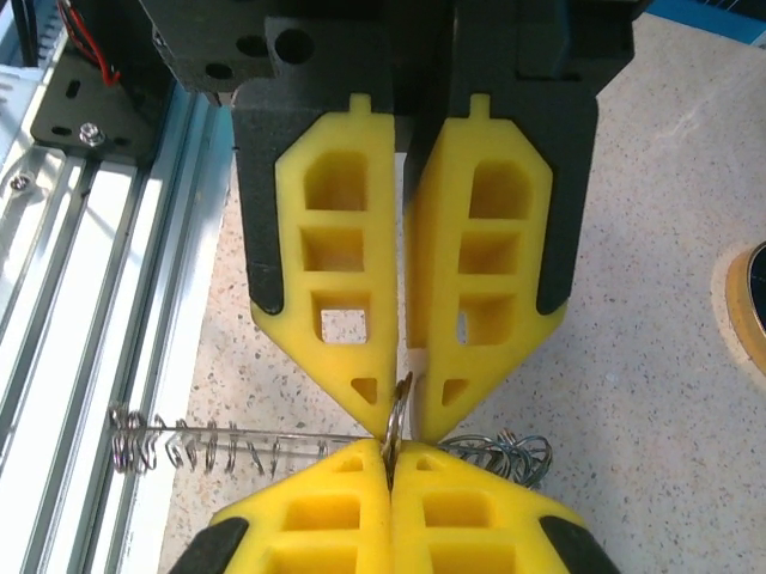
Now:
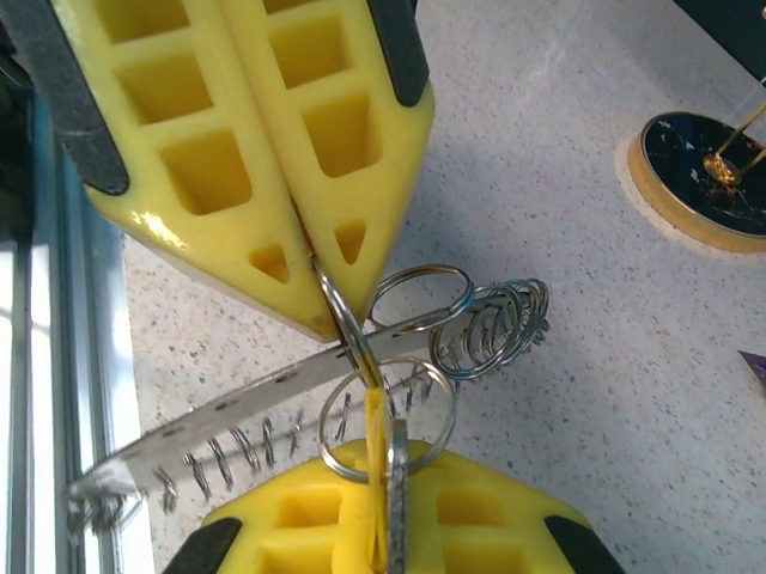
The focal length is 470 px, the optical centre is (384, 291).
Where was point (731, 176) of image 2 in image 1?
out of view
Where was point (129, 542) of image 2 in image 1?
[154, 480]
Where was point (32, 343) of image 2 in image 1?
[124, 269]
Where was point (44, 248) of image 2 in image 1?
[158, 183]
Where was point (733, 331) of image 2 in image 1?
out of view
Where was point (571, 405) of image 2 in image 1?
[583, 501]
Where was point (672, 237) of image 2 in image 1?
[743, 367]
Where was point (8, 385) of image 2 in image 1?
[95, 301]
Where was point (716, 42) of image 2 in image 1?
out of view
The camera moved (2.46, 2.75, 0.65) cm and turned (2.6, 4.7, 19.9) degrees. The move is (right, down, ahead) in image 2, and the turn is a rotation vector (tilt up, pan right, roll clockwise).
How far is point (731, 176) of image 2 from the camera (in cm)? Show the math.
In image 1: out of view, so can't triangulate
Depth by eye ~ 41.0 cm
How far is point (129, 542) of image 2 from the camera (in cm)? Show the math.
In image 1: (154, 480)
Lens distortion: small
Without the rotation = (154, 480) rotated by (-2.6, -4.7, -19.9) degrees = (187, 592)
Disparity in x = 187 - 129 = 58 px
Pixels from centre = 187 - 384 = -197 px
Depth = (focal length * move right - pixels from centre * move ahead) / disparity = (470 * 2.46 - (-197) * 0.65) / 58 = (1156.2 - (-128.05)) / 58 = 1284.25 / 58 = 22.1 cm
